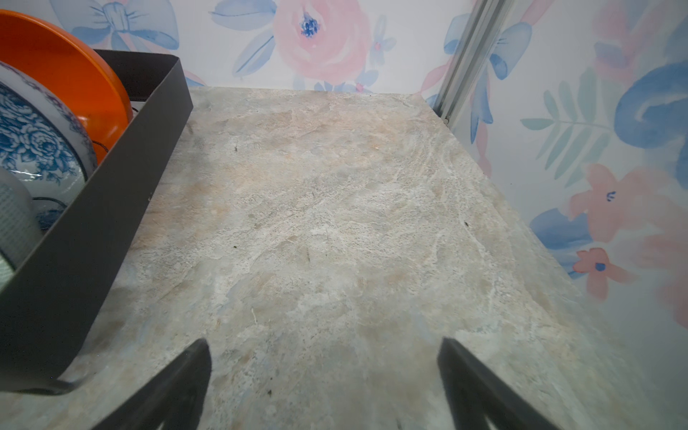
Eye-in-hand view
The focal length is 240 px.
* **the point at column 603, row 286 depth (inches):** 9.4
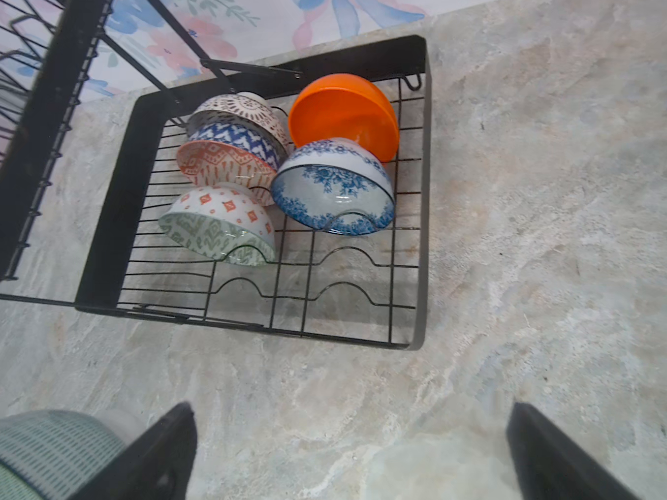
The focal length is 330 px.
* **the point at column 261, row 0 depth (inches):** 16.9
